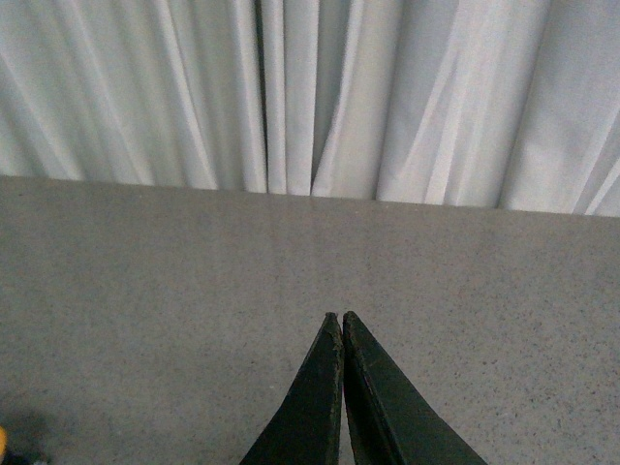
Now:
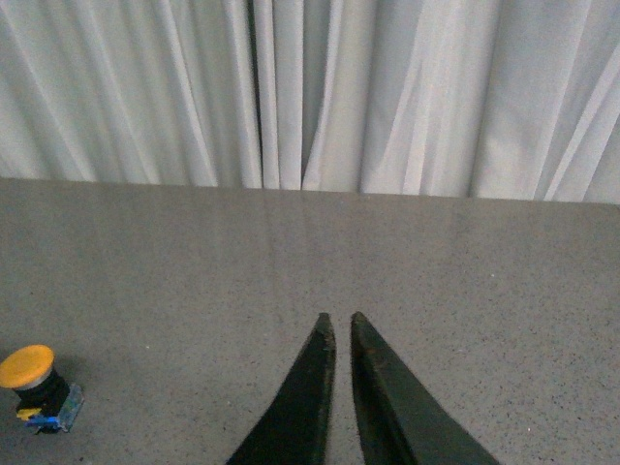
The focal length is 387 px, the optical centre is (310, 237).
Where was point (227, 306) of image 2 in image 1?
[227, 346]
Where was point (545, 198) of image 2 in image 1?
[587, 211]
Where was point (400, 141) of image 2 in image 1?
[425, 146]
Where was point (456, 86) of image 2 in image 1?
[493, 84]
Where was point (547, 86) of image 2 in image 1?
[605, 86]
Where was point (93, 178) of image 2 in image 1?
[79, 177]
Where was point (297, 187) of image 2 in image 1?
[307, 192]
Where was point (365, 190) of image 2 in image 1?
[383, 197]
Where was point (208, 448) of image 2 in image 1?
out of view
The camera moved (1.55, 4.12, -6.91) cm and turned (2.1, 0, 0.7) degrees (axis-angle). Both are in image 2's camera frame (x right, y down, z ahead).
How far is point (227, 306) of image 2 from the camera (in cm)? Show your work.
In image 1: (227, 346)
Lens distortion: small
With the camera's turn undone = (227, 346) rotated by (-2.1, 0, -0.7) degrees = (228, 362)
Disparity in y = 362 - 306 = 56 px
Pixels from centre = 362 - 237 = 125 px
Depth = (focal length · move down - pixels from centre · move ahead) / disparity = (387 · 4.12 - 125 · (-6.91)) / 56 = (1594.44 - (-863.75)) / 56 = 2458.19 / 56 = 43.9 cm
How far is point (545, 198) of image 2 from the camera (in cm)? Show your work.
In image 1: (587, 211)
Lens distortion: small
With the camera's turn undone = (587, 211) rotated by (-2.1, 0, -0.7) degrees = (586, 222)
Disparity in x = 586 - 545 = 41 px
Pixels from centre = 586 - 310 = 276 px
Depth = (focal length · move right - pixels from centre · move ahead) / disparity = (387 · 1.55 - 276 · (-6.91)) / 41 = (599.85 - (-1907.16)) / 41 = 2507.01 / 41 = 61.1 cm
